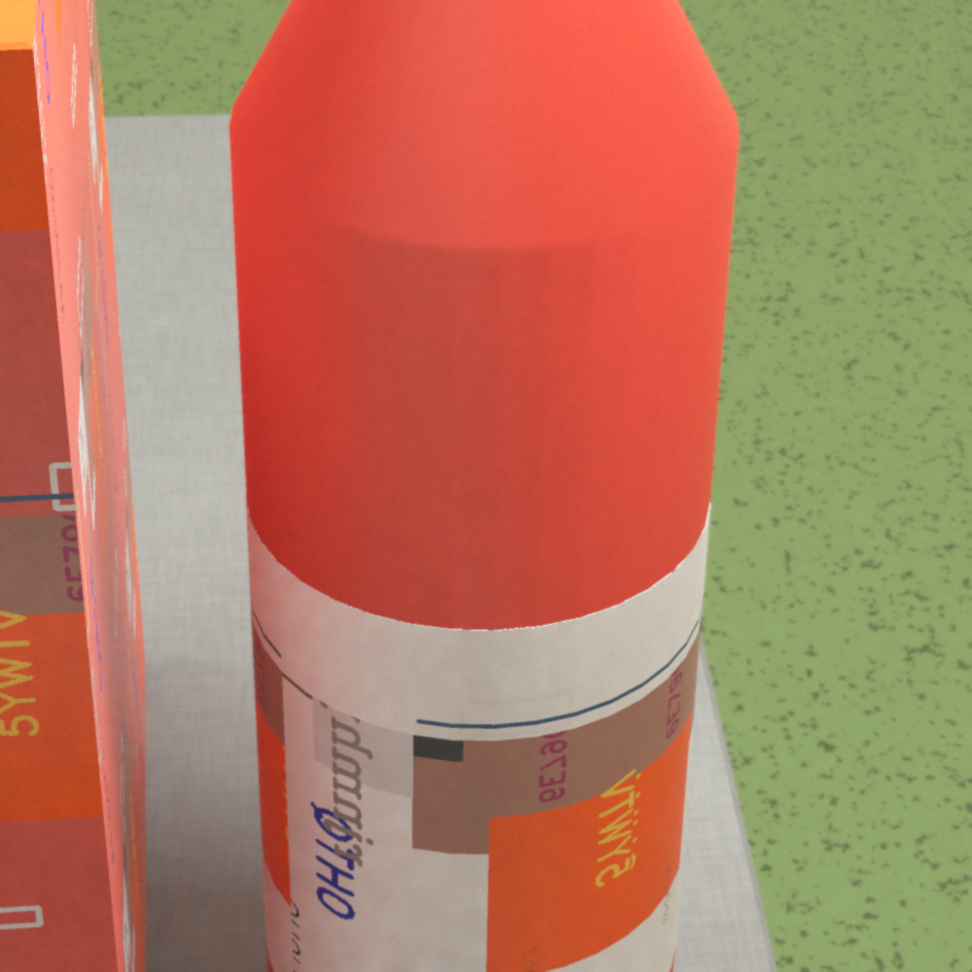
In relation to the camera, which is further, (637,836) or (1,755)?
(637,836)

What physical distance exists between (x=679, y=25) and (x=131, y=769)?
230 mm

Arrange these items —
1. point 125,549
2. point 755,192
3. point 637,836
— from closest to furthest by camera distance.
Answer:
point 637,836 < point 125,549 < point 755,192

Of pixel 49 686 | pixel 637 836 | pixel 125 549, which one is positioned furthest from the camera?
pixel 125 549

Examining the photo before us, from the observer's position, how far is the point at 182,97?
8.259ft

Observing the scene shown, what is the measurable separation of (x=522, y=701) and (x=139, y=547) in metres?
0.29

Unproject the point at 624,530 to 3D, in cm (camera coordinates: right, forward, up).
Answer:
(2.4, 46.0, -0.8)

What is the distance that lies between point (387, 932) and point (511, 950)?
2.4 cm

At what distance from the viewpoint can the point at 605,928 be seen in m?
0.52

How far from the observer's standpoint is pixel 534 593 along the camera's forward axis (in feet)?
1.51

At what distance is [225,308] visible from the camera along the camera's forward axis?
0.85m

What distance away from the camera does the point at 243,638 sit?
708 millimetres

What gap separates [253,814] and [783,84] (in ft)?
6.55

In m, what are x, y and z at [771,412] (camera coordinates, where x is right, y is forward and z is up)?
(0.227, 2.085, 0.058)

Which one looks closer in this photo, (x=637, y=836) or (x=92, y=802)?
(x=92, y=802)

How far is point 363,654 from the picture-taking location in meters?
0.47

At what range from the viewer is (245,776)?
66.3cm

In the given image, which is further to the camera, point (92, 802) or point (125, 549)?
point (125, 549)

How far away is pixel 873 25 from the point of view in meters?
2.67

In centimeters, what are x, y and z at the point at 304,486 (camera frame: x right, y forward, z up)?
(-3.2, 46.0, 0.0)

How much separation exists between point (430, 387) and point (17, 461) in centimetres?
6.9

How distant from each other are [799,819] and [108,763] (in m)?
1.25

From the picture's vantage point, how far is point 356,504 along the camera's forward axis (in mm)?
454
